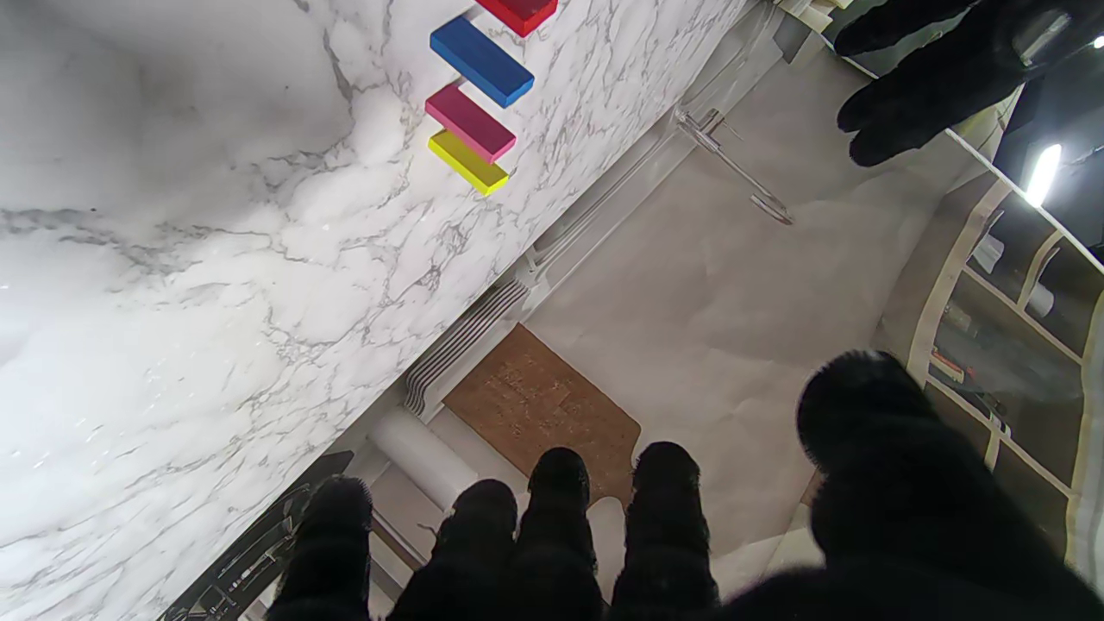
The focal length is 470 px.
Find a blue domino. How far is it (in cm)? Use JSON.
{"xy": [461, 44], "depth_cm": 20.2}
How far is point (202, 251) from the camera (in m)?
0.179
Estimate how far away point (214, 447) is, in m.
0.305
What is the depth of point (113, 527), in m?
0.265
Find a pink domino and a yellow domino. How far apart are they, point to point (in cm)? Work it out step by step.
Pink domino: pixel (458, 113), depth ≈ 23.3 cm
Yellow domino: pixel (492, 179), depth ≈ 26.1 cm
Gap in the image plane ≈ 2.9 cm
Depth gap = 26.1 − 23.3 = 2.8 cm
Straight-line distance = √(gap in the image plane² + depth gap²) = √(2.9² + 2.8²) = 4.0 cm
